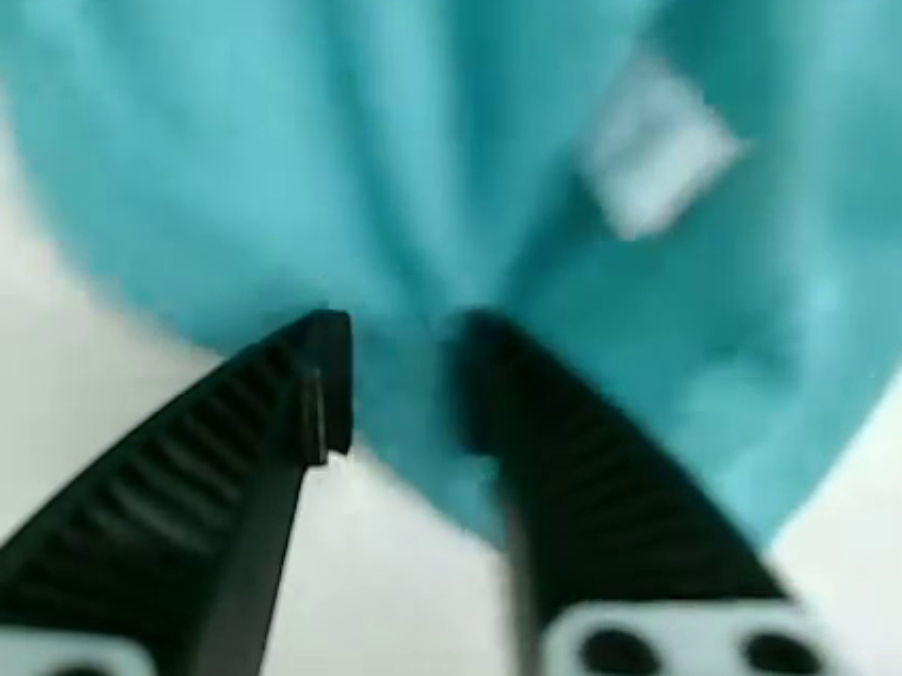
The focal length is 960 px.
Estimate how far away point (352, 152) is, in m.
0.13
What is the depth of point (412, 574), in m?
0.15
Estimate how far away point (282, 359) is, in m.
0.12
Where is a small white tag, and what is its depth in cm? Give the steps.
Location: (651, 154)
Opposite edges: (593, 199), (701, 92)
Size in pixels = sqrt((701 - 593)^2 + (199 - 92)^2) = 152 px
Physical size: about 1.9 cm
Depth = focal length * physical size / size in pixels = 960 * 1.9 / 152 = 12.0 cm
